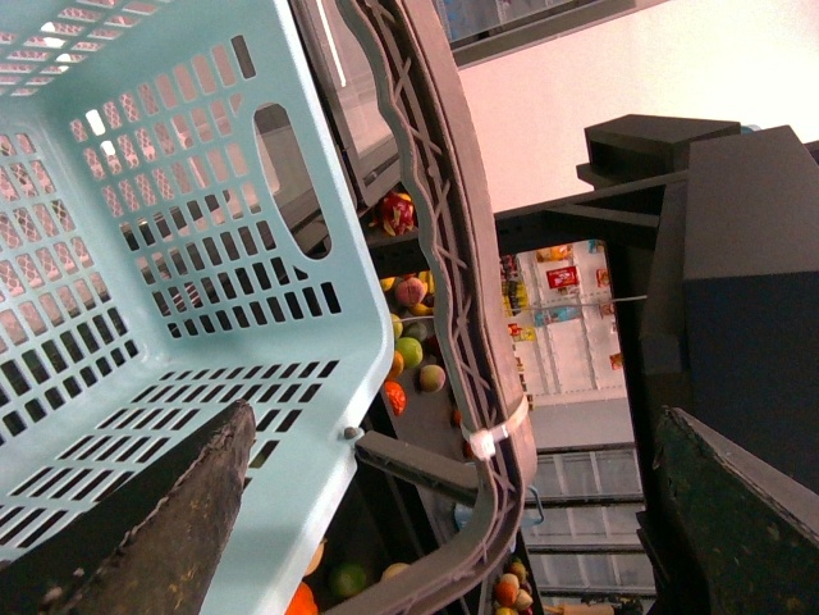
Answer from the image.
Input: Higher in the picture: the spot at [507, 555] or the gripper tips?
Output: the gripper tips
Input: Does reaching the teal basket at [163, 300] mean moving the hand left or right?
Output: left
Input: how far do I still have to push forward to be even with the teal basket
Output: 27.9 centimetres
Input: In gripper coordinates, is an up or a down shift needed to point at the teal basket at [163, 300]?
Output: down
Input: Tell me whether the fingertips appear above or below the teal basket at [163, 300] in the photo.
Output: below
